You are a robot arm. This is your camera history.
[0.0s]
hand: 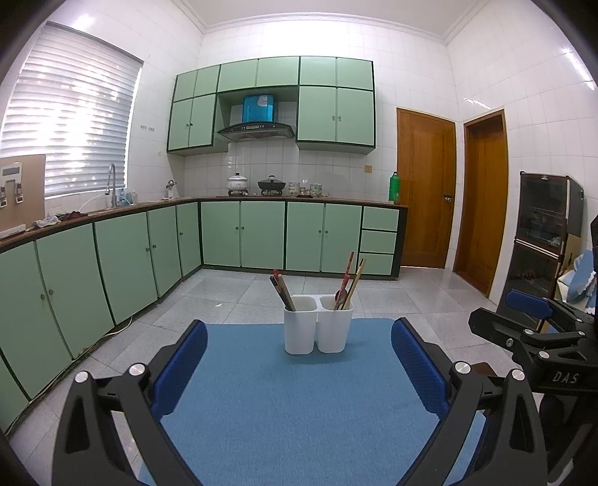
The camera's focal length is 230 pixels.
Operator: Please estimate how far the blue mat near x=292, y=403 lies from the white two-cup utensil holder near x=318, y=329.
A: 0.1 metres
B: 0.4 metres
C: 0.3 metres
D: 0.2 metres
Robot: D: 0.2 metres
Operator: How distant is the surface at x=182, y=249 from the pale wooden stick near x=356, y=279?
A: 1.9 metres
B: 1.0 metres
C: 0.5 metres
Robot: A: 1.9 metres
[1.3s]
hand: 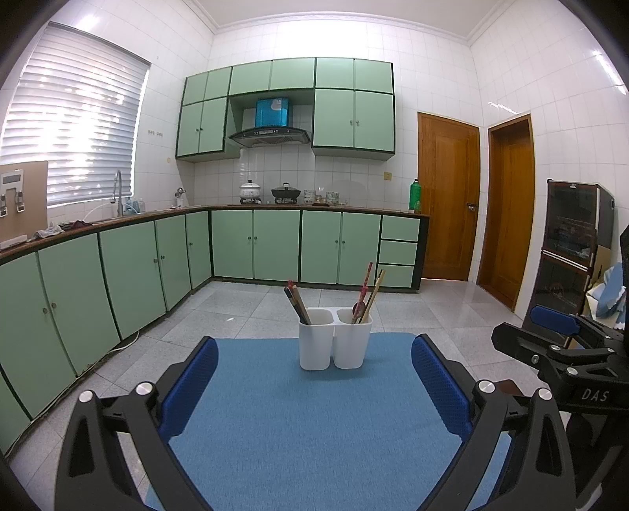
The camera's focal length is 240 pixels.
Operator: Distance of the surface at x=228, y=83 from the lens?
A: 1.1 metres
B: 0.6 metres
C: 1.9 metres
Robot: C: 1.9 metres
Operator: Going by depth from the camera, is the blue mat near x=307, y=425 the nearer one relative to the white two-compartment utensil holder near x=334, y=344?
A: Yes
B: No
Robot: A: Yes
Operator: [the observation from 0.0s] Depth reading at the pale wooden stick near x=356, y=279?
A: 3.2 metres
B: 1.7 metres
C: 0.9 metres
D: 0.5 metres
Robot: D: 0.5 metres
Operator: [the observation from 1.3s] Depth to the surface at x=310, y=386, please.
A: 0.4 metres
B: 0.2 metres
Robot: A: 0.4 metres
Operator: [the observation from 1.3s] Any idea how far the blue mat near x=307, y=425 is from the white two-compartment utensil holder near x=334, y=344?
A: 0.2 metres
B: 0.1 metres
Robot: A: 0.2 metres
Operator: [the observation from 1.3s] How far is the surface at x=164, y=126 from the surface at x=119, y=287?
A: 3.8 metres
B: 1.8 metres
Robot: B: 1.8 metres
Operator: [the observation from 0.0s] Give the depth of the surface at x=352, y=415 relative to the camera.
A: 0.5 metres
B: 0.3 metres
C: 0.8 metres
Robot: B: 0.3 metres
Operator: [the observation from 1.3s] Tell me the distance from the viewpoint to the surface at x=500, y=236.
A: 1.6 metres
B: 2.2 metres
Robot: B: 2.2 metres
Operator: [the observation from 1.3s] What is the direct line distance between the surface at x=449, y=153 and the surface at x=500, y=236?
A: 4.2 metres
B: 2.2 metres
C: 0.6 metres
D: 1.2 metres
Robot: D: 1.2 metres
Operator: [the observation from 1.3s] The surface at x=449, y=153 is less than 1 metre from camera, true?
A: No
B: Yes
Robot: A: No
